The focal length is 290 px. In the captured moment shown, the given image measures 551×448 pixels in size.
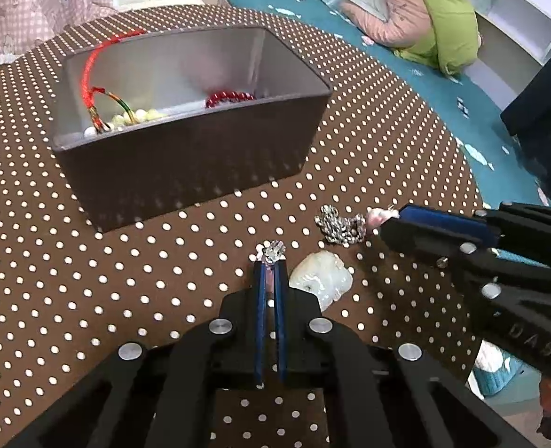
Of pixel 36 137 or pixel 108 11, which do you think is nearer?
pixel 36 137

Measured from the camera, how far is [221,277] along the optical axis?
0.148m

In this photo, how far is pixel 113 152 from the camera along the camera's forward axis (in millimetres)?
103

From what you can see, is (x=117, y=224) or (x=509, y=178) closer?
(x=117, y=224)

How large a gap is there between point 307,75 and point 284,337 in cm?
14.2

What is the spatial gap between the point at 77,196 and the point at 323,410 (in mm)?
157

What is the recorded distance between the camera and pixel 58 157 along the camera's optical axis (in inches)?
3.51

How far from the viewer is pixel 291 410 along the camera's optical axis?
0.391 feet

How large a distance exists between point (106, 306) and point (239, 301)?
8.1 centimetres

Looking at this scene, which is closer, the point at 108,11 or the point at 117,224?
the point at 117,224

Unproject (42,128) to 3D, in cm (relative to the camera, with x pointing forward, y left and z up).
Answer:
(16.8, 19.0, 7.2)

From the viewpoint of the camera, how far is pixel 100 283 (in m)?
0.130

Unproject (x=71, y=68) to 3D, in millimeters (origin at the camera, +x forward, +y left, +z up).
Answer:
(123, 124, 91)

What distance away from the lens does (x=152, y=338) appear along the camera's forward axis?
4.86 inches

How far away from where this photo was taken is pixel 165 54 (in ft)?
0.509

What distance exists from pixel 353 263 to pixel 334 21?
1378 millimetres

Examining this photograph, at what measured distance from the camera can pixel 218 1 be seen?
1193mm

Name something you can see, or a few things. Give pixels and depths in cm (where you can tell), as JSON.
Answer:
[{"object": "dark open box", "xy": [193, 158], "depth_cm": 13.2}, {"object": "red cord", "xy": [90, 63]}, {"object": "round dotted table", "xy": [34, 271], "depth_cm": 12.0}, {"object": "pale jade pendant", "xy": [323, 278], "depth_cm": 14.9}, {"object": "small crystal-and-pink charm", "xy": [272, 252]}, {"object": "red bead bracelet", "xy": [229, 99]}]
